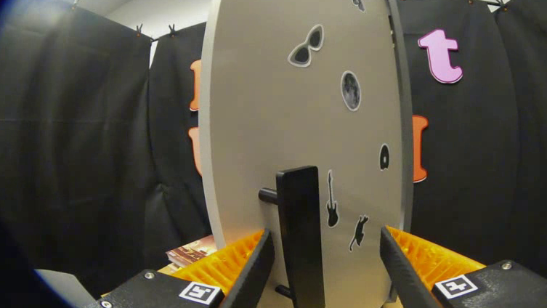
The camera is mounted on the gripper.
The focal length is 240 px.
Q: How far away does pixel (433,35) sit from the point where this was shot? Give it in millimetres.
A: Pixel (433,35) sits about 745 millimeters away.
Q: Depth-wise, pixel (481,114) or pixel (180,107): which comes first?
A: Pixel (481,114) is closer.
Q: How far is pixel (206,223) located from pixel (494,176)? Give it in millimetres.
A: Approximately 1411 millimeters.
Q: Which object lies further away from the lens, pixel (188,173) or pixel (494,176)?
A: Pixel (188,173) sits farther back.
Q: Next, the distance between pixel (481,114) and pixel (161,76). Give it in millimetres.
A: Somewhere around 1613 millimeters.
